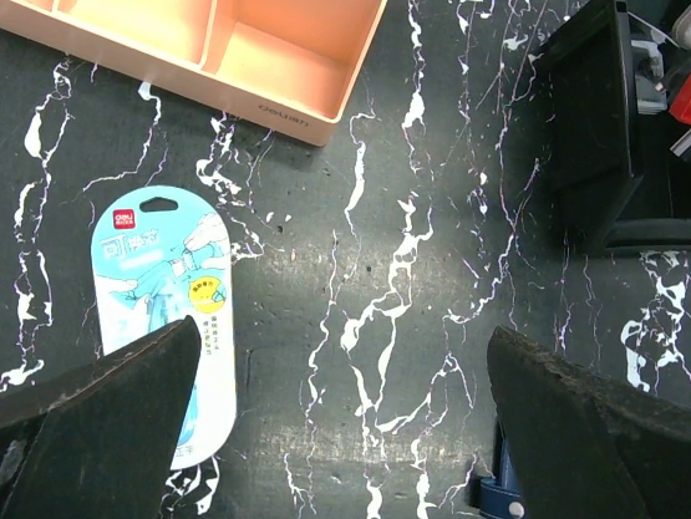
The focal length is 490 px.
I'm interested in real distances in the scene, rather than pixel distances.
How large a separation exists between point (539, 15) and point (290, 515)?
1.312 ft

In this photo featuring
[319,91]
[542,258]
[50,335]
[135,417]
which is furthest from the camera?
[542,258]

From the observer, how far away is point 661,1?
0.334m

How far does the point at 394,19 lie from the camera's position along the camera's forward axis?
0.349 meters

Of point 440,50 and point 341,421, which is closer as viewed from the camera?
point 341,421

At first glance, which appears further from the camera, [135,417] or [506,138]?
[506,138]

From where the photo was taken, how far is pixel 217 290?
30.0cm

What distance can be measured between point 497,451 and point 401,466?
0.069 meters

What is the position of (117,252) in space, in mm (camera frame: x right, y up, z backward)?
(-136, 4, -291)

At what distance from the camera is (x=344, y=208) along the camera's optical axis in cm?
32.6

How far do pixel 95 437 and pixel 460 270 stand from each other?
28.0 cm

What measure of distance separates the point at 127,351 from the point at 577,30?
347 mm

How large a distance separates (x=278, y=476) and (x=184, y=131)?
223 mm

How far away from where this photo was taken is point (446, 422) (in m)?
0.324

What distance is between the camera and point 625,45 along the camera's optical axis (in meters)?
0.292

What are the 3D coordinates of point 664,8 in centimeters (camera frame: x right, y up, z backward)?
(22.5, 17.7, -34.3)

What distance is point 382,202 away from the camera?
0.332 meters

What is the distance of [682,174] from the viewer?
373 mm

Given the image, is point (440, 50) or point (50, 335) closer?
point (50, 335)

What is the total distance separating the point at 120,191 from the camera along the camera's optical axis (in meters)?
0.297

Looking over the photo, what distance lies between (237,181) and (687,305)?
0.353 meters

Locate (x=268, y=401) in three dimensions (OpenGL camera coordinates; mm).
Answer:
(-48, -88, -302)

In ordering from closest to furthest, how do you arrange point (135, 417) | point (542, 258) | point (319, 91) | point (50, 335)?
point (135, 417) → point (50, 335) → point (319, 91) → point (542, 258)
